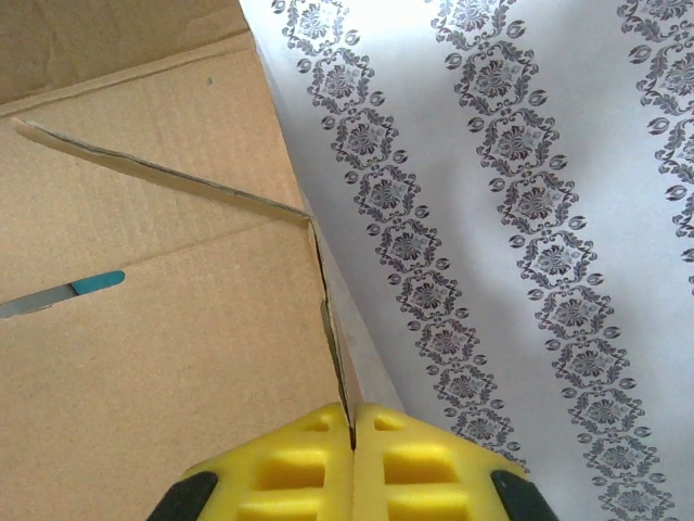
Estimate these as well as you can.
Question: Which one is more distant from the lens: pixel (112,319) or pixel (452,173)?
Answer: It's pixel (452,173).

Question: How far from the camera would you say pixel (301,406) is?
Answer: Around 11.6 centimetres.

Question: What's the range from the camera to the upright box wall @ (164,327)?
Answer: Depth: 11.8 centimetres.

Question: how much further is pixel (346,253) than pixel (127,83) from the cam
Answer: Pixel (346,253) sits 35.7 centimetres further back.

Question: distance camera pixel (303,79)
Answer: Around 42.7 centimetres.

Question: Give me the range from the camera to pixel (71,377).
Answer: Pixel (71,377) sits about 11.8 centimetres away.

